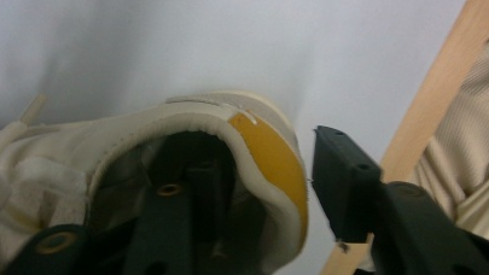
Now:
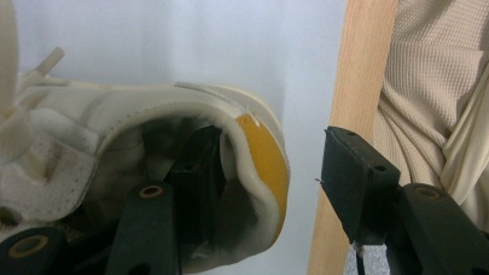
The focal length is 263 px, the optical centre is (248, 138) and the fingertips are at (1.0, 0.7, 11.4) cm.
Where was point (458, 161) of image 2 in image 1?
[472, 221]
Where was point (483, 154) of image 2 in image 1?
out of view
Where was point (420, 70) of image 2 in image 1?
[467, 122]
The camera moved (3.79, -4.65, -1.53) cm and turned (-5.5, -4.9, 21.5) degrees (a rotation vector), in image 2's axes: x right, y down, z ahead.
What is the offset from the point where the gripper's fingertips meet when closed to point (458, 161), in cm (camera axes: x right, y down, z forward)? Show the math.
Match in image 1: (472, 221)
Lens distortion: small
Without the rotation = (472, 221) rotated by (5.5, 4.9, -21.5) degrees = (523, 103)
Disparity in x = 523 - 458 = 65 px
Pixels from centre = 523 - 248 = 275 px
Depth = (focal length * move right - pixels from centre * move ahead) / disparity = (263 * 3.79 - 275 * (-1.53)) / 65 = (996.77 - (-420.75)) / 65 = 1417.52 / 65 = 21.8 cm
Right of the camera: about 17.6 cm
Down from the camera: about 1.9 cm
From the fingertips = (right, down, depth) - fingertips = (17.6, 1.9, 21.8) - (1.0, 0.7, 11.4) = (16.6, 1.2, 10.4) cm
Would the fingertips close on that exact spot? no
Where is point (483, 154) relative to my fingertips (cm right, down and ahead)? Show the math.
Match in image 1: out of view, so can't triangulate
Depth by eye: about 20.8 cm
Right of the camera: about 18.8 cm
Down from the camera: about 1.3 cm
From the fingertips = (right, down, depth) - fingertips = (18.8, 1.3, 20.8) - (1.0, 0.7, 11.4) = (17.8, 0.6, 9.4) cm
Would the fingertips close on that exact spot? no
